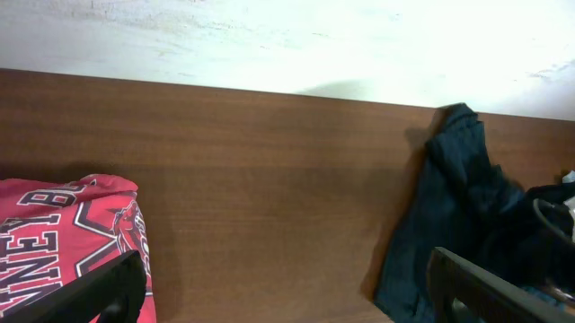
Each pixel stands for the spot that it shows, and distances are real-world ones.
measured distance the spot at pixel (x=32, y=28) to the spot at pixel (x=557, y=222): 72 cm
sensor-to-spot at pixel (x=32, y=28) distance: 37 cm
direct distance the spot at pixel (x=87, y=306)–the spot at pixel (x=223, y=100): 47 cm
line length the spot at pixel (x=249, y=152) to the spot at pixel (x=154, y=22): 23 cm
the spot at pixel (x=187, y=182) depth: 44 cm
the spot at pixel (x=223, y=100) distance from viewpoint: 51 cm
